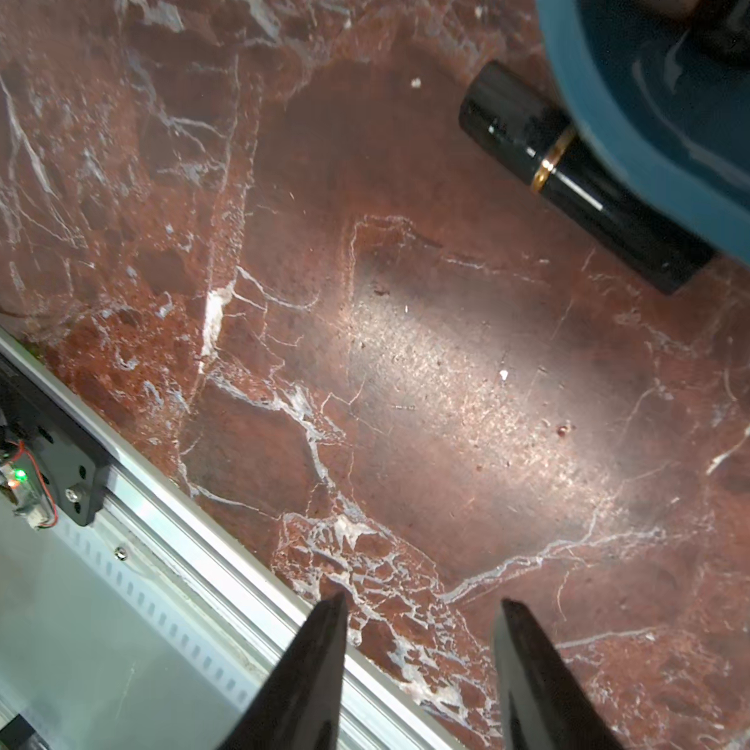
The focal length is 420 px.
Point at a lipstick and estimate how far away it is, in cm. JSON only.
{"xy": [578, 174], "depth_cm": 11.6}
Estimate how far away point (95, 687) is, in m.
0.39
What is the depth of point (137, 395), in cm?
24.4
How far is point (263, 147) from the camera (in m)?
0.17
